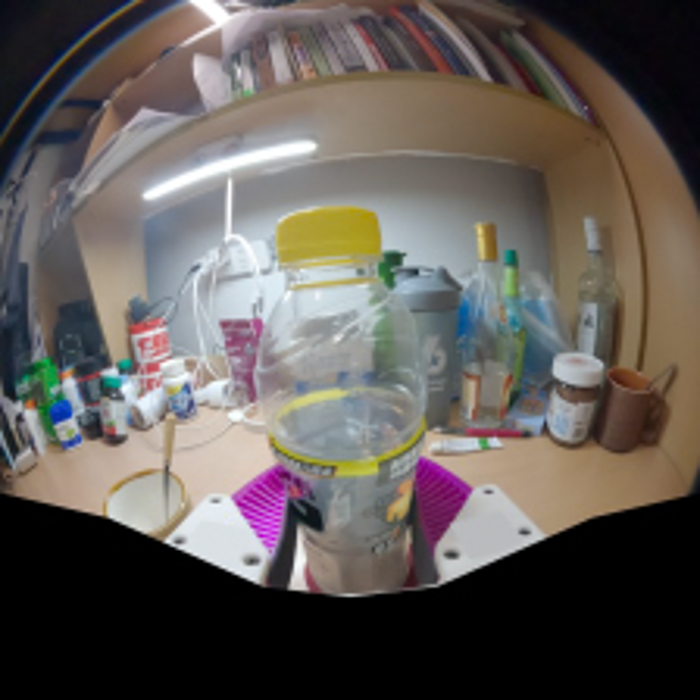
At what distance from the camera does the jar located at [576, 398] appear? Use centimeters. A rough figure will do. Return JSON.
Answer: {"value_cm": 25}
